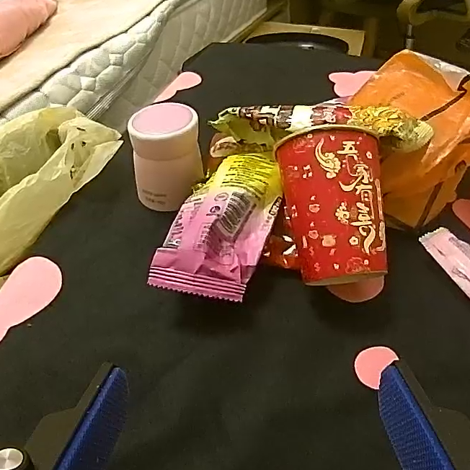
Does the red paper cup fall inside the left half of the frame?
no

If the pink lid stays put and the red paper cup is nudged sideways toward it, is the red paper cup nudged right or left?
left

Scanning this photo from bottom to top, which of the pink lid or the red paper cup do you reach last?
the pink lid

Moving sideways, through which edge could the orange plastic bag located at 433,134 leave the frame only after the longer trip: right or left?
left

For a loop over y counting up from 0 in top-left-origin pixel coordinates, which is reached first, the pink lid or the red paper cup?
the pink lid

